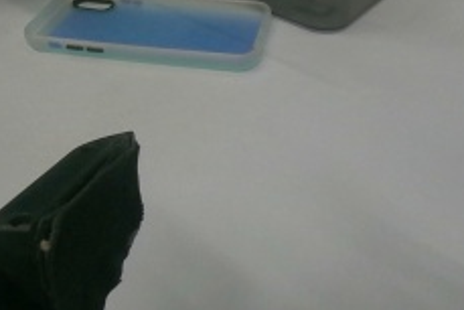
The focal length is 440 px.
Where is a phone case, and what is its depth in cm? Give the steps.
Position in the image: (104, 21)
Endpoints: (39, 14), (262, 38)
Span in the image = √((262 − 39)² + (38 − 14)²) = 224 px
Real span ≈ 15.4 cm
Depth = focal length × real span / span in the image = 440 × 15.4 / 224 = 30.2 cm
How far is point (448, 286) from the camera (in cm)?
16.3
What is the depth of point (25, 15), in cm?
30.2
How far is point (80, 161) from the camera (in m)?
0.076
